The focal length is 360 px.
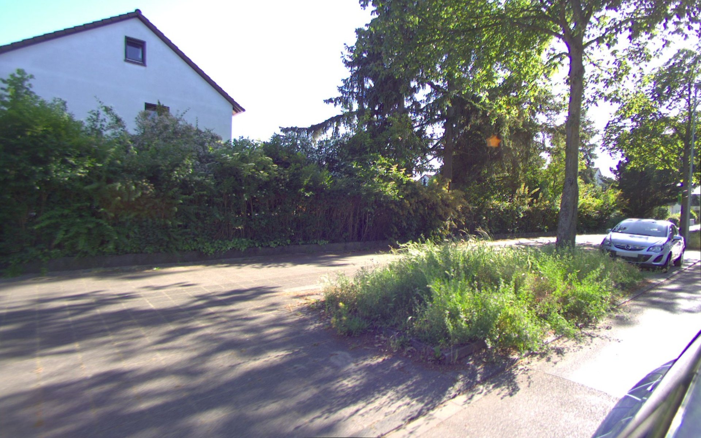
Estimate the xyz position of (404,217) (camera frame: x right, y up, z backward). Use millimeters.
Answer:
(2098, -96, -12984)

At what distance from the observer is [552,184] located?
83.0 ft

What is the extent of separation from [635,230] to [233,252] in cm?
1335

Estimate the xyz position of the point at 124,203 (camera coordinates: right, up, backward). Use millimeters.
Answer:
(-4645, 222, -7605)

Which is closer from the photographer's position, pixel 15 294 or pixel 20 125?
pixel 15 294

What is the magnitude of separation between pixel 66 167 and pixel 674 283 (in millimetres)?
13091

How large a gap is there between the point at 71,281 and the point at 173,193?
8.46ft

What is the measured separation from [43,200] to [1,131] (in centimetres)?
131

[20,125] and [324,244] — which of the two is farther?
[324,244]

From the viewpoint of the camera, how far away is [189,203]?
849 cm

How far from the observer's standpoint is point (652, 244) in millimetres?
10414

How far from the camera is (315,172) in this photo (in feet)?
36.2

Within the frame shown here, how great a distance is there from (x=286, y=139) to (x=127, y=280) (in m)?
6.91

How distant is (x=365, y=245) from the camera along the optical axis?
39.2 feet

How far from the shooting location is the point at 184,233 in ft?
27.4

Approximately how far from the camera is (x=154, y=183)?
309 inches

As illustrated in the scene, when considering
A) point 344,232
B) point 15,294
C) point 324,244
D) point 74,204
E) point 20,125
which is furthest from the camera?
point 344,232

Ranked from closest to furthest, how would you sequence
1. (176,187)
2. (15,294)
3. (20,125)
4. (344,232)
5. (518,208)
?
(15,294), (20,125), (176,187), (344,232), (518,208)

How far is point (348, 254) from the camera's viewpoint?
1027 cm

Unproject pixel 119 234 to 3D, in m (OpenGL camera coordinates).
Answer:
(-4.62, -0.39, -7.40)

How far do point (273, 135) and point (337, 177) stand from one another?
236cm

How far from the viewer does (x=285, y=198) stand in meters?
9.88

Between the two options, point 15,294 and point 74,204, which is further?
point 74,204
